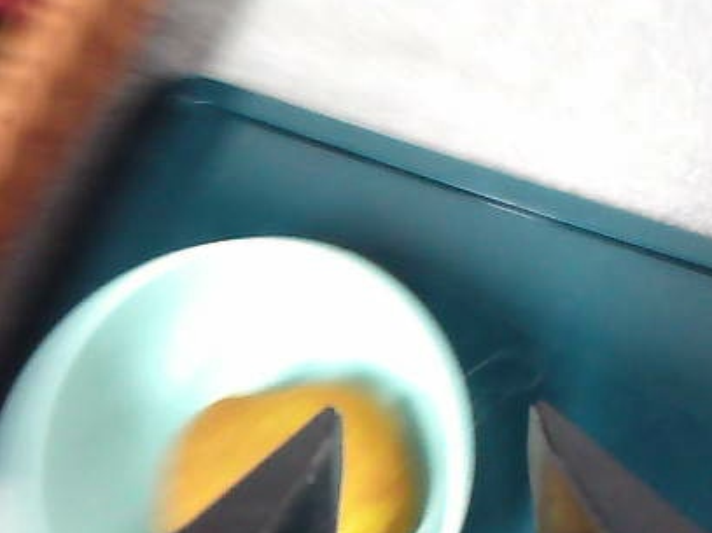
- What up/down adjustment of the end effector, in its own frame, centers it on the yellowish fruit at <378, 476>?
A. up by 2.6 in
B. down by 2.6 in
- B
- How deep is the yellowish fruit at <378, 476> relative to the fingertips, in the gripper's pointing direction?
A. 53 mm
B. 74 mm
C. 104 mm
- B
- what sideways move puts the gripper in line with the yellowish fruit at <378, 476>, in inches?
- left by 0.6 in
